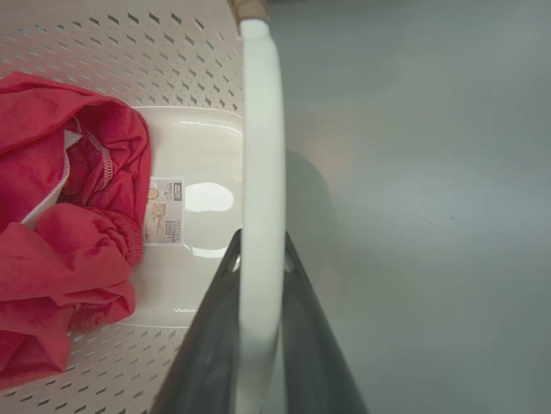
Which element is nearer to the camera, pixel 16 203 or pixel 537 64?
pixel 16 203

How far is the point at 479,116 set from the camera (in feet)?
0.827

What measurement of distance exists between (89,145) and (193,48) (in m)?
0.110

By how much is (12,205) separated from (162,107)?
0.403 ft

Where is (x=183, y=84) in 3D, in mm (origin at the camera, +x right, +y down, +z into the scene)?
(-64, -85, 205)

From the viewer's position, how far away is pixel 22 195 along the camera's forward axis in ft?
0.589

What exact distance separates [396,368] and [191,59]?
0.286 metres

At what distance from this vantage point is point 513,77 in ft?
0.844

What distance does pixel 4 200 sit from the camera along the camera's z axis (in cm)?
17.5

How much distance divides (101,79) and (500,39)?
0.334m

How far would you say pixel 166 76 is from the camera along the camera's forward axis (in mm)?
199

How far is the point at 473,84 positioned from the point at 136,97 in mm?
282

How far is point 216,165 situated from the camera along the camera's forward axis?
0.241 metres

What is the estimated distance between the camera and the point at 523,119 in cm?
24.9

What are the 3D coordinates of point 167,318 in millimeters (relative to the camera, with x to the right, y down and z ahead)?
(-92, 95, 235)

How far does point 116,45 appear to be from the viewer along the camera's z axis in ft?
0.586

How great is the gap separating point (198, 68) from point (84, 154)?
108mm

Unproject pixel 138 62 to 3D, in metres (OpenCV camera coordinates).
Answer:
(-0.089, -0.093, 0.189)

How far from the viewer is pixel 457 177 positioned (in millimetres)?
246
